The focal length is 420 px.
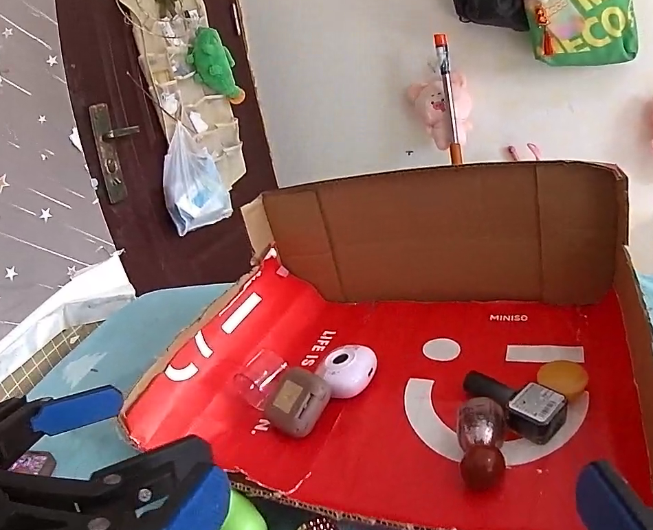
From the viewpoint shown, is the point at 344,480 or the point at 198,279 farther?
the point at 198,279

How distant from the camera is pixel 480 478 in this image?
7.91 inches

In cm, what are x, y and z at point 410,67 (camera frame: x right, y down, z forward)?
(24.6, -66.4, 127.0)

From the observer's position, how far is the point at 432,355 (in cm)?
33.7

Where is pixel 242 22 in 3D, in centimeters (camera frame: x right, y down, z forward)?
(-35.3, -93.3, 139.8)

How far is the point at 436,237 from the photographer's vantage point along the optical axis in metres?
0.385

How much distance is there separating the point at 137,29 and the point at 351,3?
0.690m

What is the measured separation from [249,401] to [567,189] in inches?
12.63

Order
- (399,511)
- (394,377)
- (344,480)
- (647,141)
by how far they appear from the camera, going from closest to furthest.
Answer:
(399,511) → (344,480) → (394,377) → (647,141)

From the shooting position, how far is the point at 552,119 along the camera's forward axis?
115.3cm

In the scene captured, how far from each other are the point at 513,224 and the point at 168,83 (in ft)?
3.539

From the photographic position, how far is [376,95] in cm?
135.9

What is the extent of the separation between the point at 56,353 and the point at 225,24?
47.39 inches

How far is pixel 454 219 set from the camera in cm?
36.9

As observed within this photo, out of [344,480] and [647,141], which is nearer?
[344,480]

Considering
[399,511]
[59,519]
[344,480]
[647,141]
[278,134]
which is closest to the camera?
[59,519]

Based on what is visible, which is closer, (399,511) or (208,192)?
(399,511)

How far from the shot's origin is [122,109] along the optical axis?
3.189 feet

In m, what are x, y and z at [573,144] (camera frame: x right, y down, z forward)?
(0.765, -0.427, 1.156)

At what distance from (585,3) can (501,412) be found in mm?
1166

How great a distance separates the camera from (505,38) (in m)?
1.102

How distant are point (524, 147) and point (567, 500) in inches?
50.38

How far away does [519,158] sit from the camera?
1254mm
